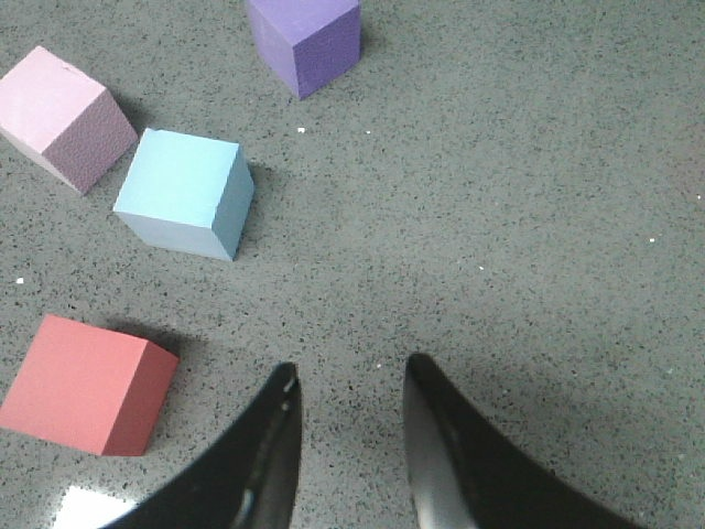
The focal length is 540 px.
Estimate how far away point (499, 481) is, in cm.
7.1
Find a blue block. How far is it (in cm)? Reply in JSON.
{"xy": [187, 192], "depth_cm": 32.9}
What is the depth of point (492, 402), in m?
0.35
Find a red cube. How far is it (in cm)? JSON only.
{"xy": [89, 388], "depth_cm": 28.9}
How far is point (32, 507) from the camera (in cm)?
32.2
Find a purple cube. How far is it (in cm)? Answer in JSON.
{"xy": [306, 39], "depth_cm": 37.3}
